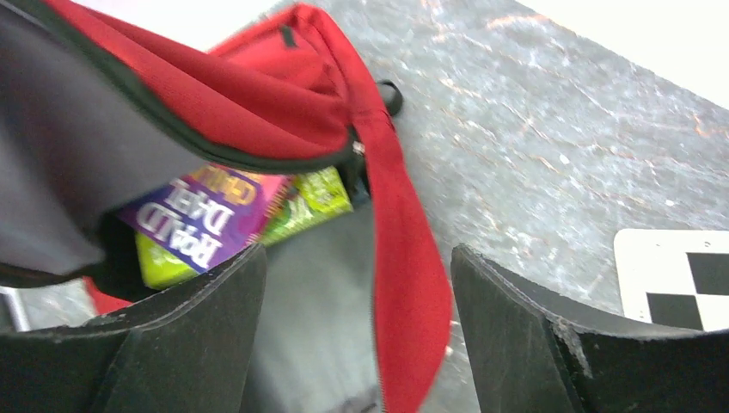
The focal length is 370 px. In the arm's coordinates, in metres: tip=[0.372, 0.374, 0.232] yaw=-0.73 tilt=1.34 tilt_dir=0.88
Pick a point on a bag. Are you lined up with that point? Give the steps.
Bag: at (165, 111)
Going straight down, the gripper lands at: (391, 314)
Offset right in the image ≈ -0.070 m
Offset up in the image ≈ 0.047 m
Image right, in the arm's axes = (cos(yaw), sin(yaw)) = (cos(-0.73), sin(-0.73)) = (0.745, -0.667)
Image up, in the arm's axes = (-sin(yaw), cos(yaw)) = (0.667, 0.745)
Move = offset right × image right + offset up × image up = -0.070 × (0.745, -0.667) + 0.047 × (0.667, 0.745) = (-0.021, 0.082) m
Goal = tip + move = (0.372, 0.374) + (-0.021, 0.082) = (0.351, 0.456) m
Length of the move = √((-0.021)² + 0.082²) = 0.085 m
Lined up (within 0.02 m)? 0.085 ≥ 0.02, so no
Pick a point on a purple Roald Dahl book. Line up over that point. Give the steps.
Purple Roald Dahl book: at (204, 215)
Going straight down, the gripper lands at: (391, 314)
Offset right in the image ≈ -0.148 m
Offset up in the image ≈ 0.075 m
Image right, in the arm's axes = (cos(yaw), sin(yaw)) = (cos(-0.73), sin(-0.73)) = (0.745, -0.667)
Image up, in the arm's axes = (-sin(yaw), cos(yaw)) = (0.667, 0.745)
Move = offset right × image right + offset up × image up = -0.148 × (0.745, -0.667) + 0.075 × (0.667, 0.745) = (-0.060, 0.155) m
Goal = tip + move = (0.372, 0.374) + (-0.060, 0.155) = (0.312, 0.529) m
Length of the move = √((-0.060)² + 0.155²) = 0.166 m
Lined up to begin with (within 0.02 m)? 0.166 ≥ 0.02, so no
